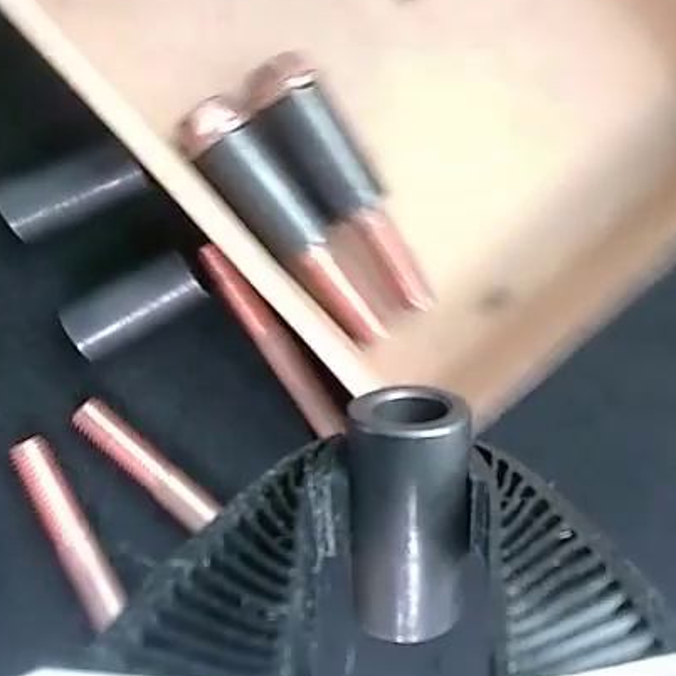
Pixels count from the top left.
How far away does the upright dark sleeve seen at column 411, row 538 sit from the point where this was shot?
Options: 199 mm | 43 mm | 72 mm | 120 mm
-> 120 mm
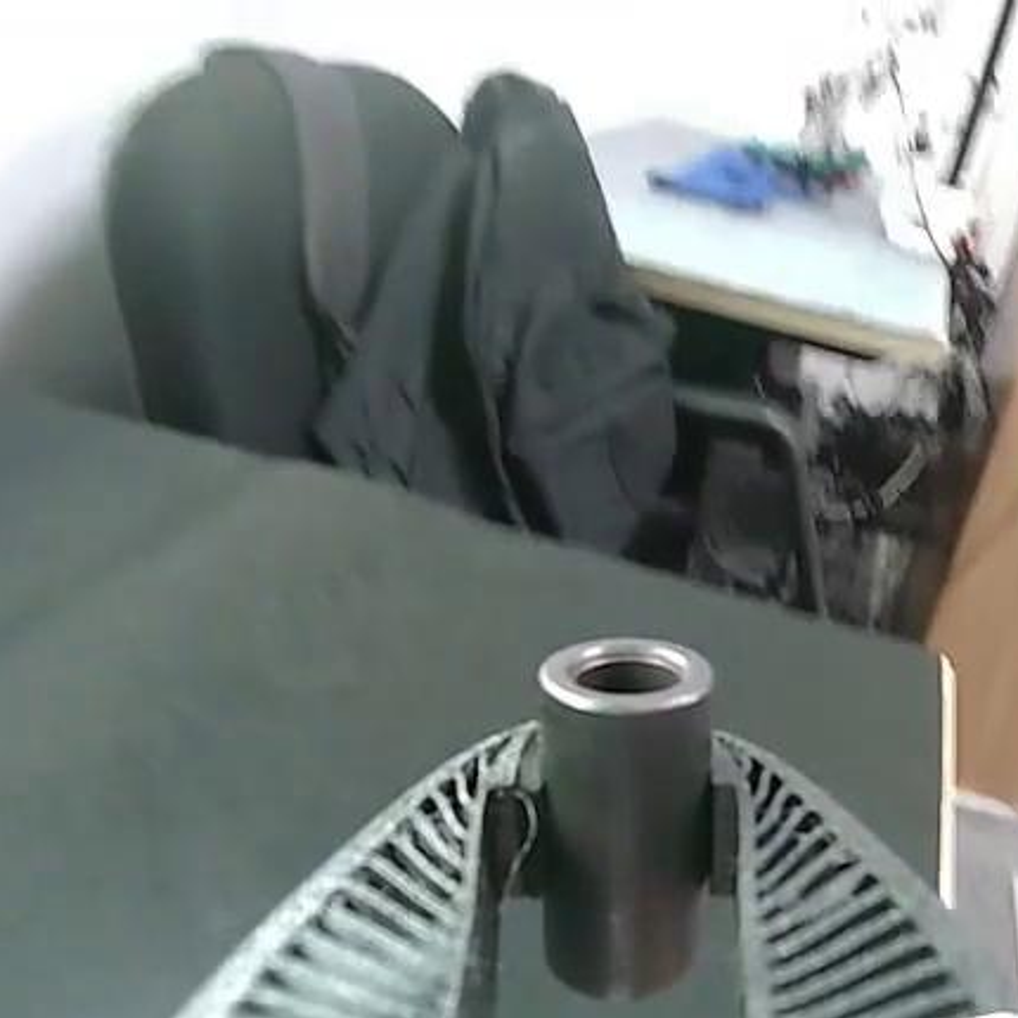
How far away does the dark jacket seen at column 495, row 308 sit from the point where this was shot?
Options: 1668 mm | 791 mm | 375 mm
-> 791 mm
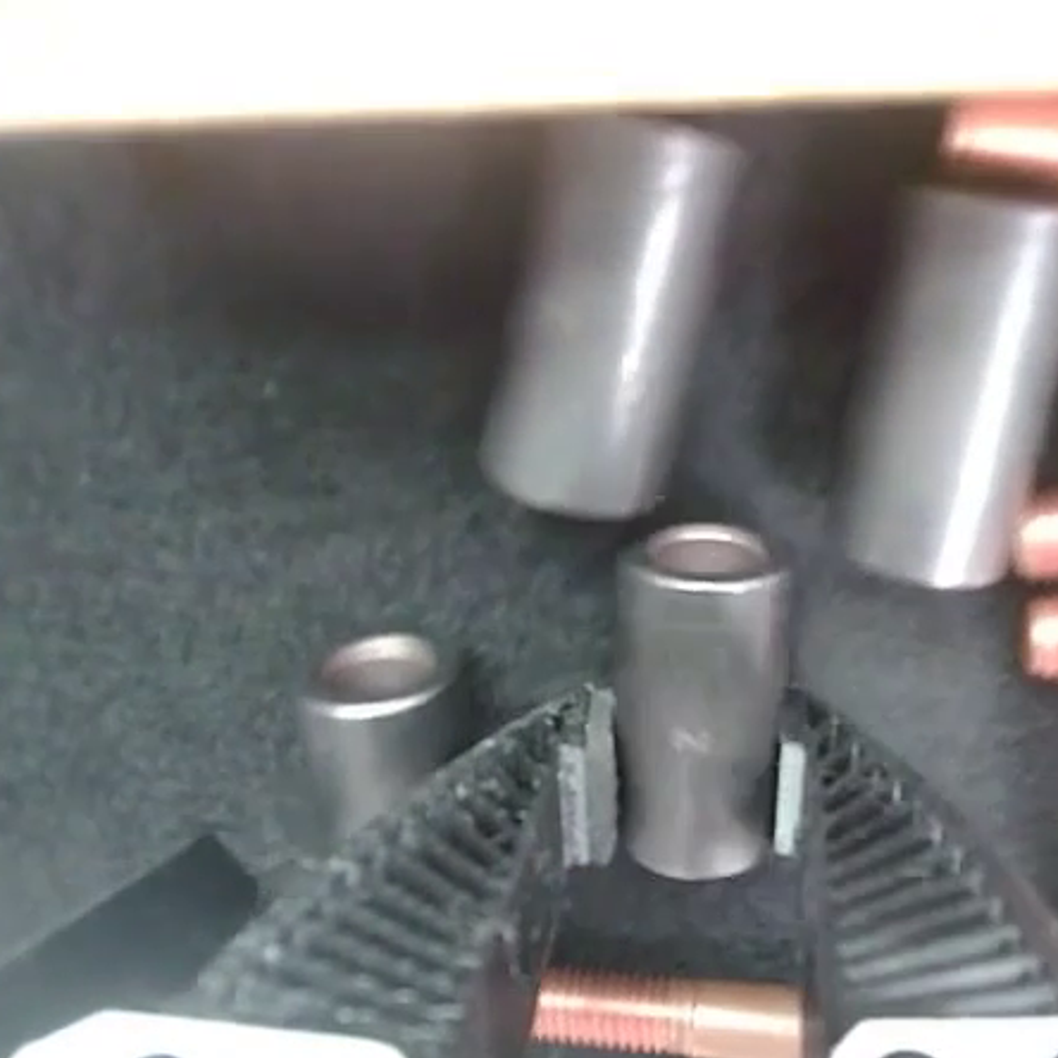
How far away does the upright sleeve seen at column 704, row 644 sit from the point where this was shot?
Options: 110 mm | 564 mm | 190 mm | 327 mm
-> 110 mm
